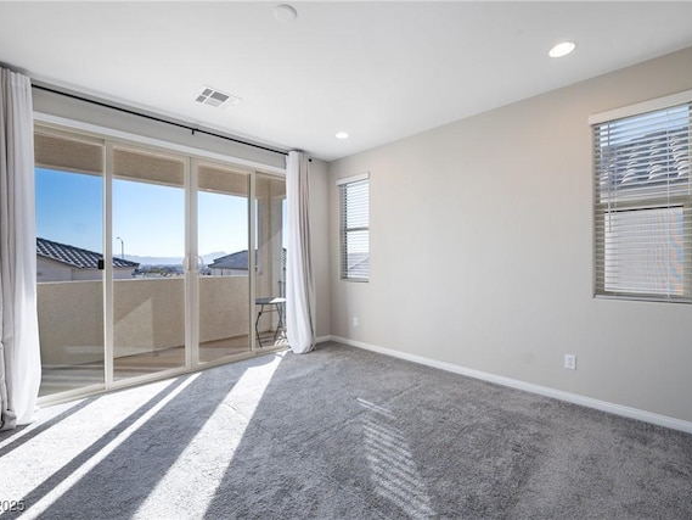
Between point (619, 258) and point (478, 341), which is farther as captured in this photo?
point (478, 341)

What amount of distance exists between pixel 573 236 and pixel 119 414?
3928mm

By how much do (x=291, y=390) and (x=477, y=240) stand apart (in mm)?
2341

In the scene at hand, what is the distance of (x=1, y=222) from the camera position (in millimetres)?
2411

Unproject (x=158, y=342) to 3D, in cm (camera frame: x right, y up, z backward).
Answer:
(-194, -86, -343)

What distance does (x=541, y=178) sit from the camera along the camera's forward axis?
2.93 m

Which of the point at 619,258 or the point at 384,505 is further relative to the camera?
the point at 619,258

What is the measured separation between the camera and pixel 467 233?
344 centimetres

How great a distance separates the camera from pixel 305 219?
4.51 metres

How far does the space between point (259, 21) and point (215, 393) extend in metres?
2.92

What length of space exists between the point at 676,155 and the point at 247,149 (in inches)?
157

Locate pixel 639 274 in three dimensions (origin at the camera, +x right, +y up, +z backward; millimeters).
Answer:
(2218, -109, -2509)

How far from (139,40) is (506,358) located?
3888 millimetres

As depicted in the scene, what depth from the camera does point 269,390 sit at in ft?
10.2

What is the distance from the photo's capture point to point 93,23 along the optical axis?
204cm

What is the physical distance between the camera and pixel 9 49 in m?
2.28

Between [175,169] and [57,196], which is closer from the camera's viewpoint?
[57,196]

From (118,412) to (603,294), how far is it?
399 cm

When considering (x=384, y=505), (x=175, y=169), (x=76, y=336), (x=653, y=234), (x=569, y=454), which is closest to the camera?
(x=384, y=505)

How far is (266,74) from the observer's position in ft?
8.58

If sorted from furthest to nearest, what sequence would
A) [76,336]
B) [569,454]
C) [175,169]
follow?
[175,169], [76,336], [569,454]

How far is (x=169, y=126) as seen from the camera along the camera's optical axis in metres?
3.42

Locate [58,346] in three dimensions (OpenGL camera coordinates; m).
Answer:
(-2.49, -0.75, -2.87)
